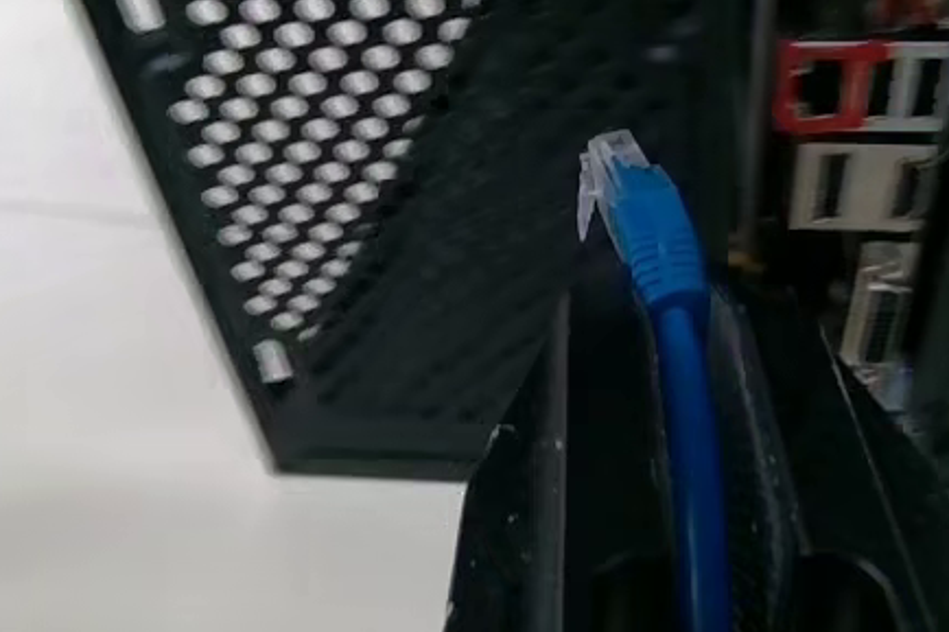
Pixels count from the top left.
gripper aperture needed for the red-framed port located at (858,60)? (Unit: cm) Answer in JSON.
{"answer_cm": 1.7}
